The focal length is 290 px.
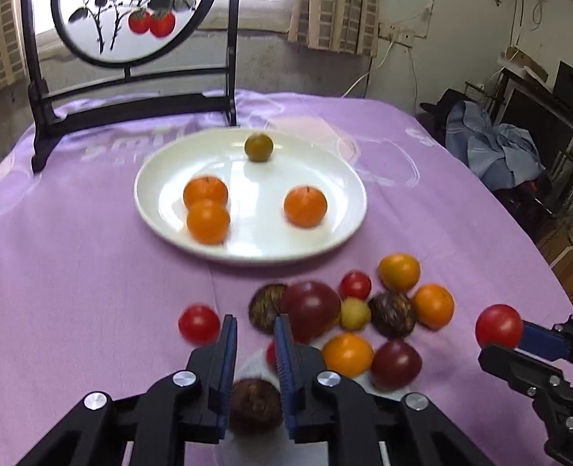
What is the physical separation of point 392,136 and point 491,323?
469 mm

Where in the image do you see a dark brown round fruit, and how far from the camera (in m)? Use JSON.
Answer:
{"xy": [257, 407], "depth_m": 0.154}

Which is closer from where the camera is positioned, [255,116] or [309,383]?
[309,383]

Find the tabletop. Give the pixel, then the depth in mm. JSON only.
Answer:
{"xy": [48, 273], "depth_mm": 211}

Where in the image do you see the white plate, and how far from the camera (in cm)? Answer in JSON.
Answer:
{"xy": [346, 236], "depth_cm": 25.6}

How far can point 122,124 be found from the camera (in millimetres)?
441

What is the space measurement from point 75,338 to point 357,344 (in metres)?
0.223

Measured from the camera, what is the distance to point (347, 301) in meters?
0.227

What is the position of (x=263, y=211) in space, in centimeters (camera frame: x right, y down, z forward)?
(-2.5, -2.4, 31.3)

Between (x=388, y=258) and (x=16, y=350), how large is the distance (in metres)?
0.355

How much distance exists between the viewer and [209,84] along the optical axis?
985 mm

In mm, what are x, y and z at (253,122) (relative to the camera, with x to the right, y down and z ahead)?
(-55, -199, 490)

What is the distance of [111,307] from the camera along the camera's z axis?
205 mm

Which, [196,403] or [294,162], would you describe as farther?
[294,162]

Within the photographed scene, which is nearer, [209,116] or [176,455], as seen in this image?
[176,455]

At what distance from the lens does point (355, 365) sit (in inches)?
7.13

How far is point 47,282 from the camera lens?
20.4cm

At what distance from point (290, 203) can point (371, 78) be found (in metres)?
1.109

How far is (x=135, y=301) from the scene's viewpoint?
215mm

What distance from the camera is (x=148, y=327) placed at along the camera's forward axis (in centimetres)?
20.1
